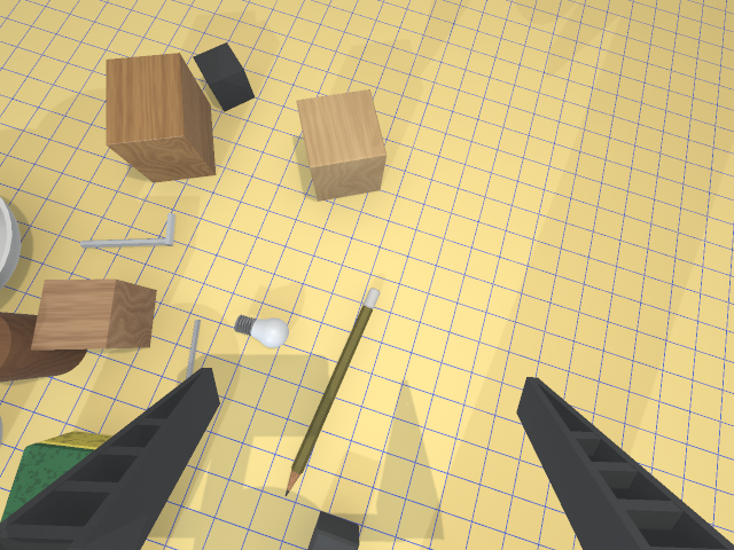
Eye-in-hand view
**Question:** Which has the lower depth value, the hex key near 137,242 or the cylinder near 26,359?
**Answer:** The cylinder

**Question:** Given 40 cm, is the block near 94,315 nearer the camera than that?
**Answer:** Yes

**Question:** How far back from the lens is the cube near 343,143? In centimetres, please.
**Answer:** About 19.9 cm

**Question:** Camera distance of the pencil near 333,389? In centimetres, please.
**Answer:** About 20.8 cm

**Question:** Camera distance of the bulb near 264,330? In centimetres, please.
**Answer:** About 20.2 cm

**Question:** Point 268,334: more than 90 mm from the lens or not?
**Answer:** Yes

